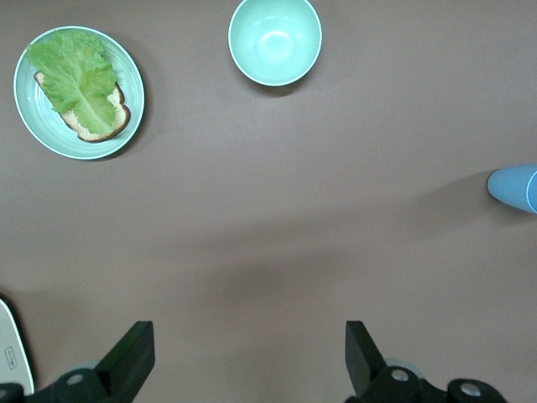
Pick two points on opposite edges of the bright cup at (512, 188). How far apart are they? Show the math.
True span ~ 6.5 cm
Edges: (512, 166), (512, 206)
Apparent span = 206 - 166 = 40 px
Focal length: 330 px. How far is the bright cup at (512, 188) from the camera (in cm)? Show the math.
Depth = focal length * true span / apparent span = 330 * 6.5 / 40 = 53.6 cm
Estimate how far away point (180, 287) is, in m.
0.580
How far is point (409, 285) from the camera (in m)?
0.585
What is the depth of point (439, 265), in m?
0.581
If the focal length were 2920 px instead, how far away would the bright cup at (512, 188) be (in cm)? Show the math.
Depth = focal length * true span / apparent span = 2920 * 6.5 / 40 = 474.5 cm
